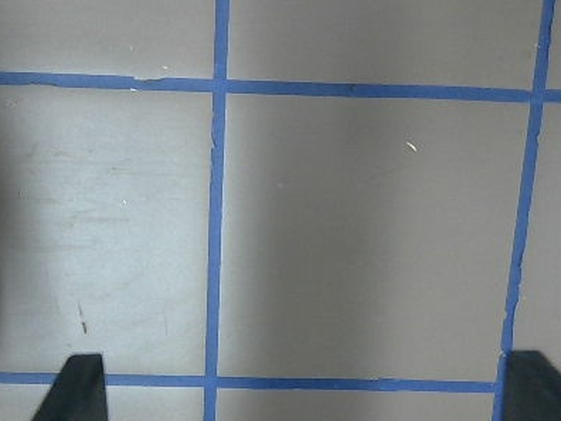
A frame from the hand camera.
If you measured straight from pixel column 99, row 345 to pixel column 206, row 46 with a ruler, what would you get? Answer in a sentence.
They're about 25 cm apart.
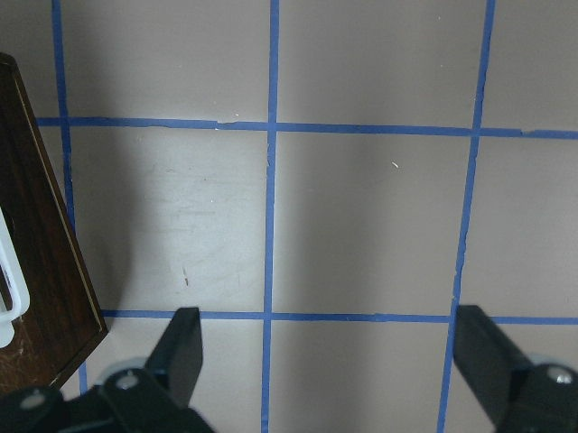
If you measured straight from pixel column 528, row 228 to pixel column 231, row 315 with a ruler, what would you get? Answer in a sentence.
They're about 39 cm apart.
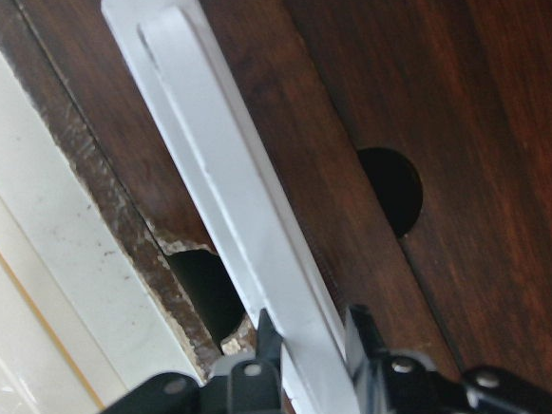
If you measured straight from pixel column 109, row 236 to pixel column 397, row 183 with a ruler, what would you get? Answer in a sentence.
They're about 11 cm apart.
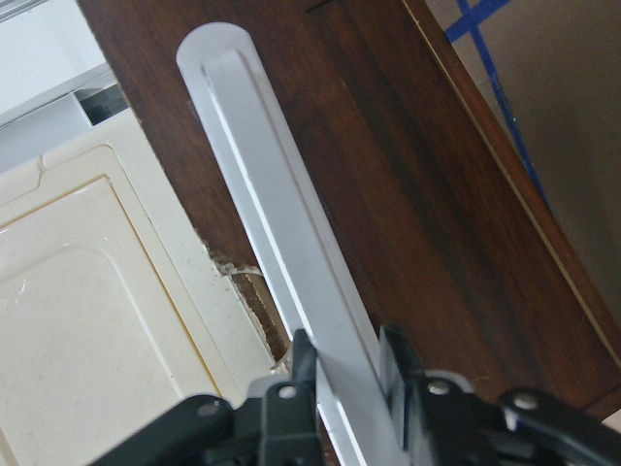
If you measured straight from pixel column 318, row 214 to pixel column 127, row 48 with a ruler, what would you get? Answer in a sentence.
They're about 12 cm apart.
